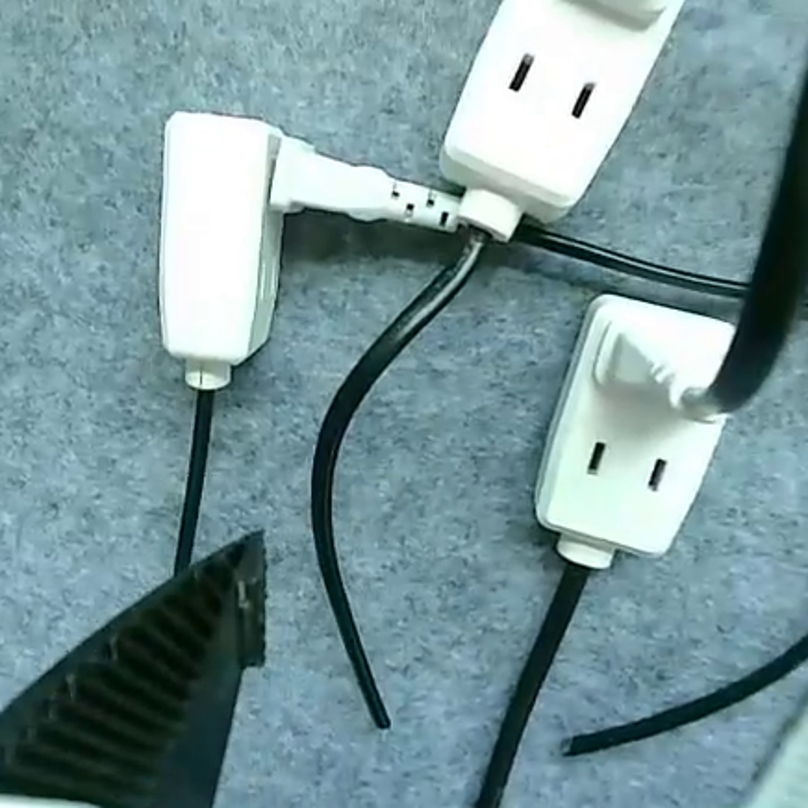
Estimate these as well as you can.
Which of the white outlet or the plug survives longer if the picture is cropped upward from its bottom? The white outlet.
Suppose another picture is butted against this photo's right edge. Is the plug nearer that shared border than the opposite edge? Yes.
